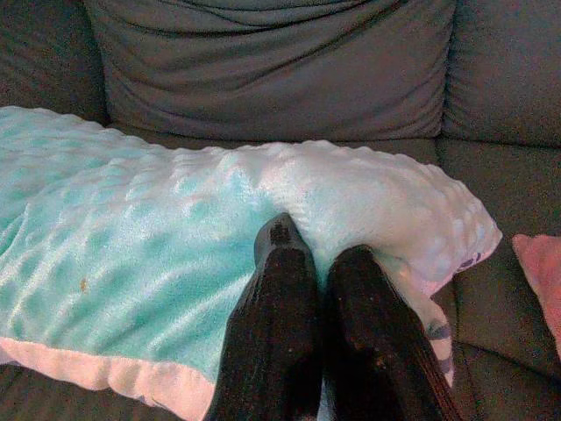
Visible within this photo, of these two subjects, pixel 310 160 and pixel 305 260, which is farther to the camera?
pixel 310 160

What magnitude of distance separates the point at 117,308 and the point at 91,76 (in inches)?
19.37

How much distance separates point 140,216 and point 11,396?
21.3 centimetres

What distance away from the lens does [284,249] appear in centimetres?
7.6

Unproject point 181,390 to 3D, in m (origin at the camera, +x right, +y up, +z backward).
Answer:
(-0.031, -0.057, -0.109)

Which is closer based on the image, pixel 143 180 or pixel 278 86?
pixel 143 180

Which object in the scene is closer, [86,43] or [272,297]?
[272,297]

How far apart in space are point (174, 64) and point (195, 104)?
2.15 inches

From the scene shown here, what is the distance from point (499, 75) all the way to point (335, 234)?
41.7cm

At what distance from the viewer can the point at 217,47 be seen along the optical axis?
1.422 ft

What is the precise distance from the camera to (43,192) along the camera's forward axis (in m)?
0.173

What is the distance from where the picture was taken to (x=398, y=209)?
0.306 ft

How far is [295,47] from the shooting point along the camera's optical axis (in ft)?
1.386

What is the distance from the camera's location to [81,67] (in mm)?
488

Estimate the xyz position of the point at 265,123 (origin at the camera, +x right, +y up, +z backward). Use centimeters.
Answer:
(-2.1, 10.8, -45.8)

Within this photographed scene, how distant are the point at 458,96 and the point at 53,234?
45.1 cm

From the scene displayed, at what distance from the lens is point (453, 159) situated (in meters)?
0.427

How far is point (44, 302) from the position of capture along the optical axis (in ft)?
0.434

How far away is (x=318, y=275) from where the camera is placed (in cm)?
7.9

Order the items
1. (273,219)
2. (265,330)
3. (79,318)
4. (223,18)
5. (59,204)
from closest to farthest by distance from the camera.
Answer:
(265,330) → (273,219) → (79,318) → (59,204) → (223,18)

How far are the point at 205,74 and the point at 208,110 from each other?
0.146 feet

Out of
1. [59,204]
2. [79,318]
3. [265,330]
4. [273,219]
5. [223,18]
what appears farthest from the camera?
[223,18]

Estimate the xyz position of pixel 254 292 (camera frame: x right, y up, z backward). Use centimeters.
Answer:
(-0.5, -1.6, -6.8)
